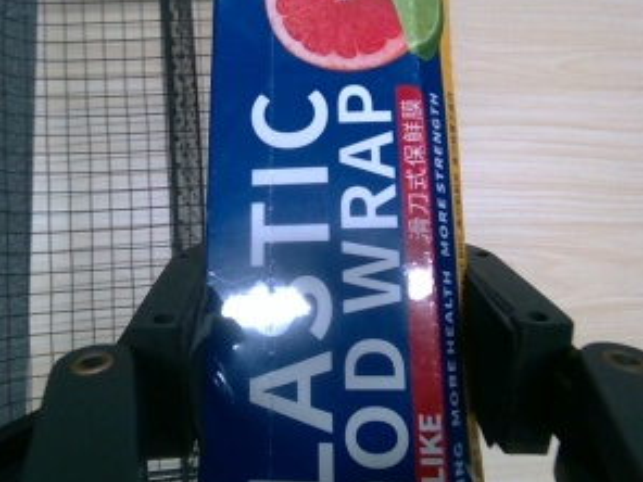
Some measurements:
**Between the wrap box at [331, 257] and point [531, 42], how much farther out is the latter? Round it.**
31 centimeters.

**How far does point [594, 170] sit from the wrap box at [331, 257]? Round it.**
38 centimeters.

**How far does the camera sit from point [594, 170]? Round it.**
40 centimeters.

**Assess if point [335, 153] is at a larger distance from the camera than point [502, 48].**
No.

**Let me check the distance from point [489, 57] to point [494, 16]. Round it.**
4 centimeters.

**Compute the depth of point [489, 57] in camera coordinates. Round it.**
39 centimeters.

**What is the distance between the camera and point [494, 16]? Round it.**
39 centimeters.

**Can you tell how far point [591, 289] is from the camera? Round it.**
39 centimeters.

